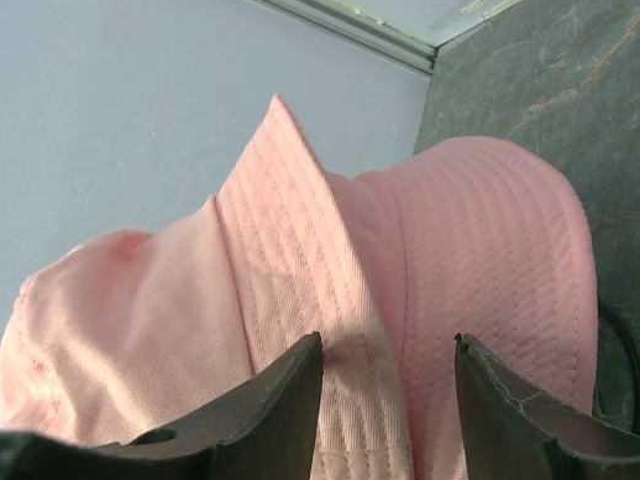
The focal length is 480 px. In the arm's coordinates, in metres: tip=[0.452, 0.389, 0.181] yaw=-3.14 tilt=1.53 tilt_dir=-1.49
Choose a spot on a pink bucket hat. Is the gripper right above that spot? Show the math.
Pink bucket hat: pixel (198, 308)
Going straight down, the gripper lands at: (388, 346)
Gap right in the image ≈ -0.031 m
Gap up in the image ≈ 0.015 m
Image right, in the arm's axes = (cos(yaw), sin(yaw)) = (cos(-3.14), sin(-3.14)) = (-1.000, -0.002)
Image up, in the arm's axes = (-sin(yaw), cos(yaw)) = (0.002, -1.000)
Move = gap right * image right + gap up * image up = -0.031 * (-1.000, -0.002) + 0.015 * (0.002, -1.000) = (0.031, -0.015) m
Target = tip + move = (0.452, 0.389) + (0.031, -0.015) = (0.483, 0.374) m
Distance to move = sqrt(0.031^2 + (-0.015)^2) = 0.034 m
Lined up (within 0.02 m)? 0.034 >= 0.02, so no
